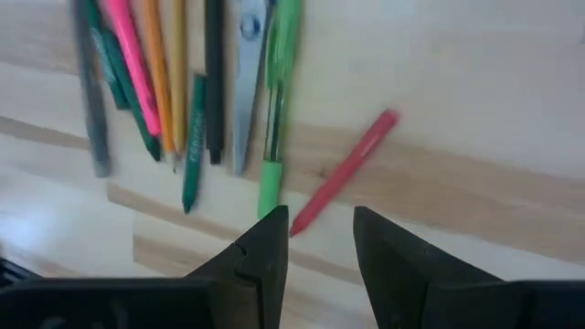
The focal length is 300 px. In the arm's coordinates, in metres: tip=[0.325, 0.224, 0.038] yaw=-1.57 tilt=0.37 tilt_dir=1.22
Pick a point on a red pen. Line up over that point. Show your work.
Red pen: at (343, 171)
Spot straight below the gripper: (346, 181)
Gap right in the image ≈ -0.002 m
Gap up in the image ≈ 0.006 m
Image right, in the arm's axes = (cos(yaw), sin(yaw)) = (cos(-1.57), sin(-1.57)) = (0.001, -1.000)
Image up, in the arm's axes = (-sin(yaw), cos(yaw)) = (1.000, 0.001)
Move = gap right × image right + gap up × image up = -0.002 × (0.001, -1.000) + 0.006 × (1.000, 0.001) = (0.006, 0.002) m
Goal = tip + move = (0.325, 0.224) + (0.006, 0.002) = (0.331, 0.226) m
Distance to move = √(0.006² + 0.002²) = 0.006 m
Lined up already (within 0.02 m)? 0.006 < 0.02, so yes
